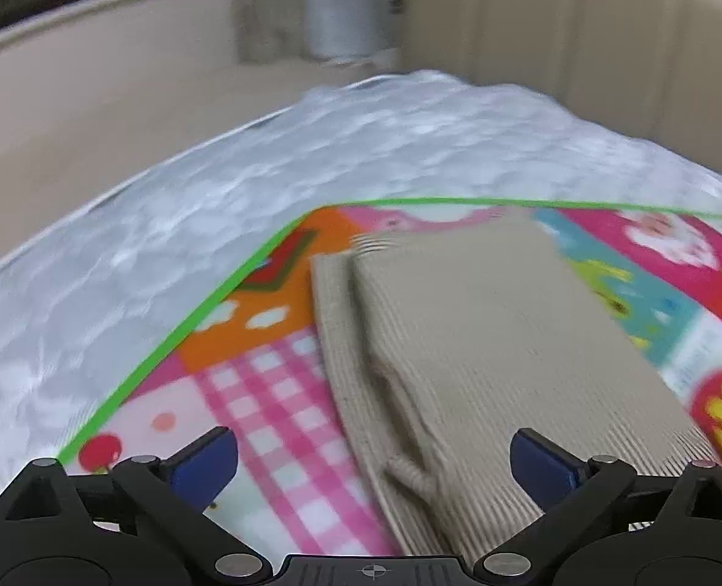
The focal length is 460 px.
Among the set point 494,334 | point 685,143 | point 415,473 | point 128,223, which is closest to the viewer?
point 415,473

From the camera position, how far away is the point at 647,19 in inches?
21.87

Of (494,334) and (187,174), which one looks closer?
(494,334)

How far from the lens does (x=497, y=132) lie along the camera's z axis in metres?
0.610

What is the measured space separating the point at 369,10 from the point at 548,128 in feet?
3.465

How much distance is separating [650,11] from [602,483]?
0.827m

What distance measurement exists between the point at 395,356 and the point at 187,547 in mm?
187

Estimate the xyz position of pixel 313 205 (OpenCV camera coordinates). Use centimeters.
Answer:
(-4.7, -8.7, 44.8)

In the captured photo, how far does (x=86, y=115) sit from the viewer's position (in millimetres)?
1111

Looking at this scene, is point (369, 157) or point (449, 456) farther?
point (369, 157)

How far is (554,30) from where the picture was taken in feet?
2.206

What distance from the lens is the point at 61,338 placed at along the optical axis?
310 millimetres

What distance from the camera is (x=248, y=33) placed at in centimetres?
137.9

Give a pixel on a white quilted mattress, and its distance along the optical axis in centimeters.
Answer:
(126, 224), 43.2 centimeters

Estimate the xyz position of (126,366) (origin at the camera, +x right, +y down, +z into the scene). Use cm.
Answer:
(-16.7, 4.9, 29.0)

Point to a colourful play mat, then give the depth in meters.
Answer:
(261, 383), 0.278 meters

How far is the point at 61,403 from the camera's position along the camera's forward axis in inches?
10.36

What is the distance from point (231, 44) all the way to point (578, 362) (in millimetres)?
1600

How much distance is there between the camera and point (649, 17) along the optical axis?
550 millimetres
